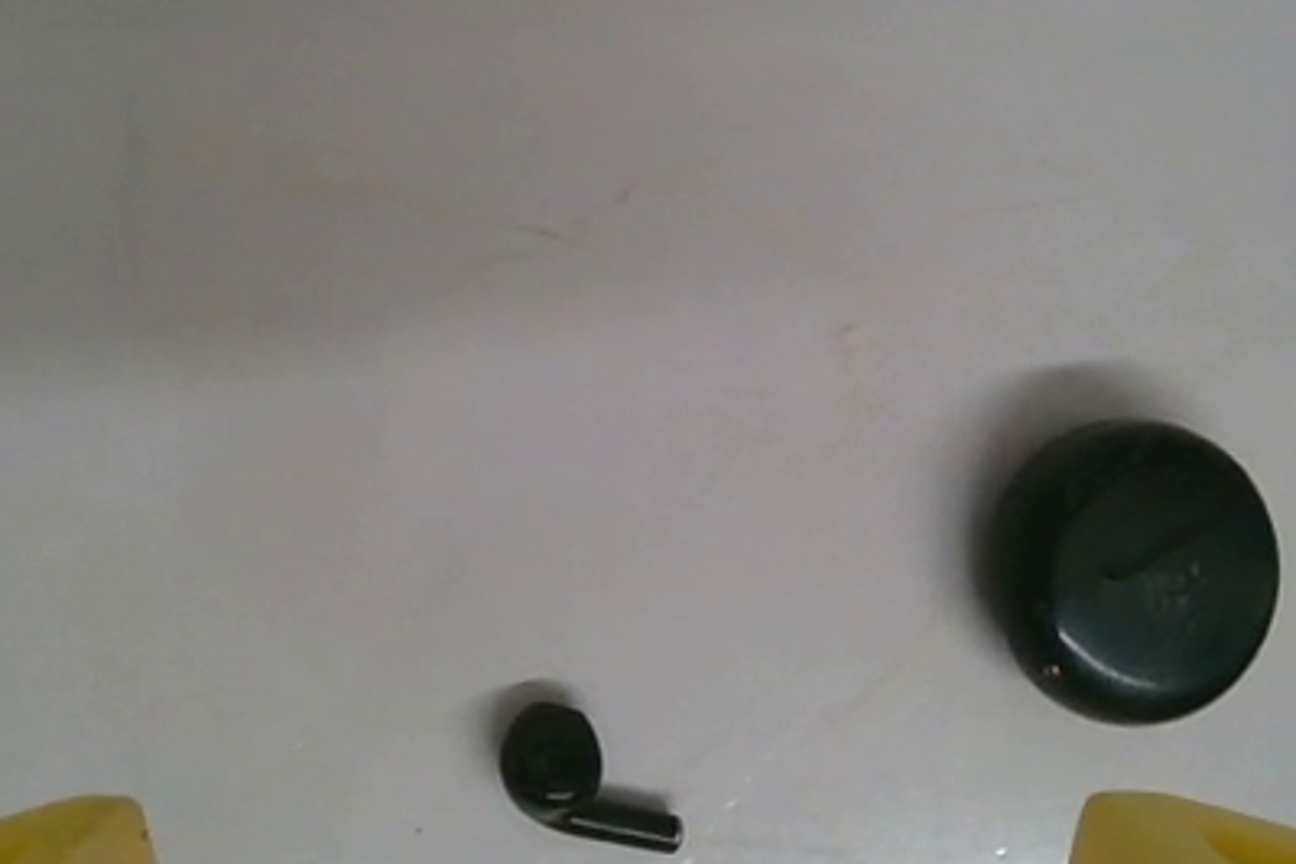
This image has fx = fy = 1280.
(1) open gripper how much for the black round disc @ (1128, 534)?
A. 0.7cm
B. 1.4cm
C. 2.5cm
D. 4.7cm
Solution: D
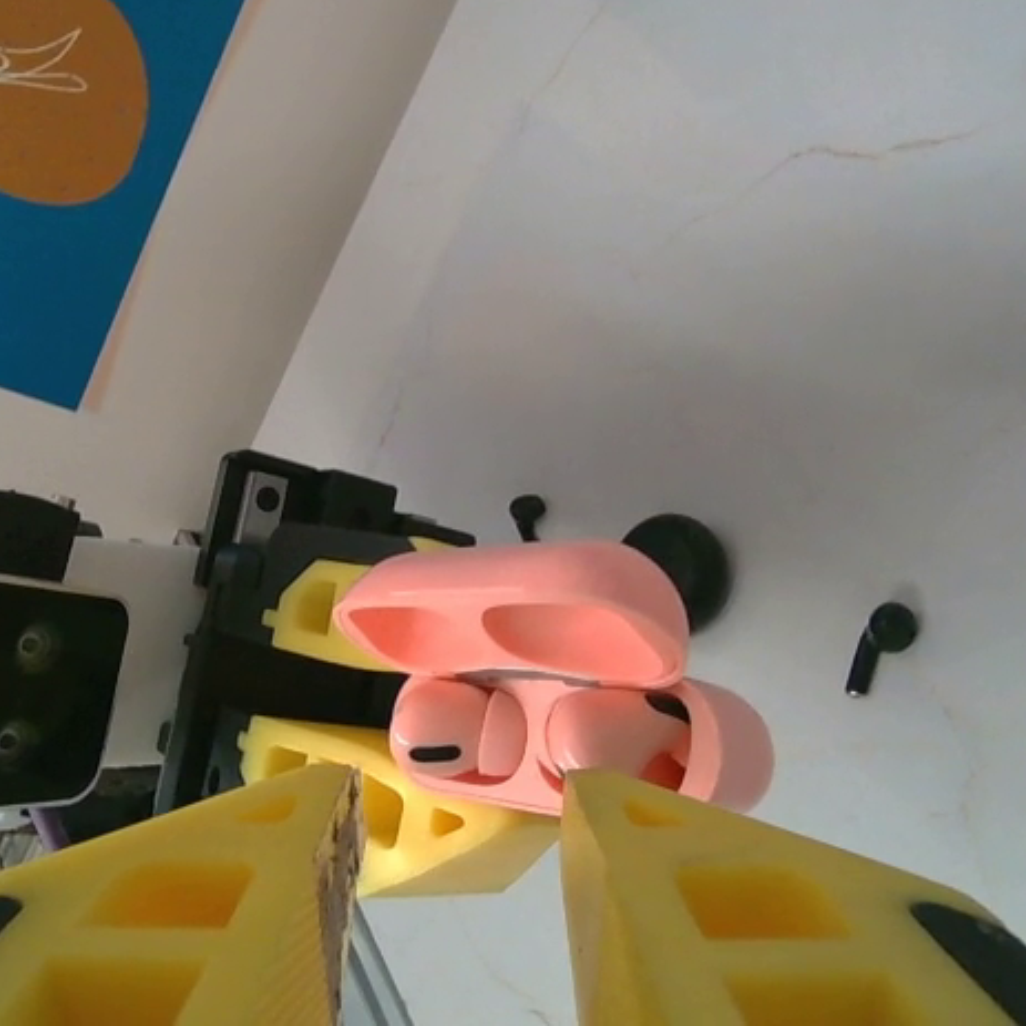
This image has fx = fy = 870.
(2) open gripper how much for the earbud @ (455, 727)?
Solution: 1.5cm.
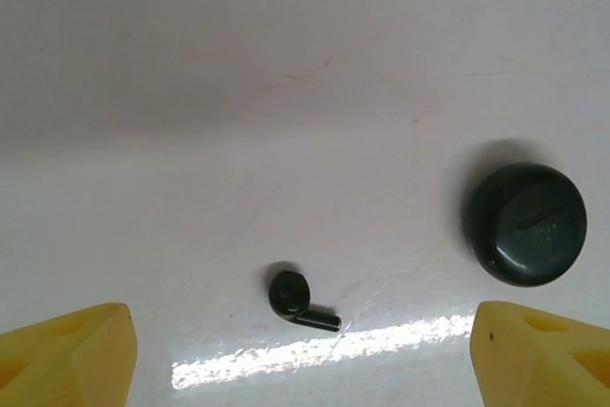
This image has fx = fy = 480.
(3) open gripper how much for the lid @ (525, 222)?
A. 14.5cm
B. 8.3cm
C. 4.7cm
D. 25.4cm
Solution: C
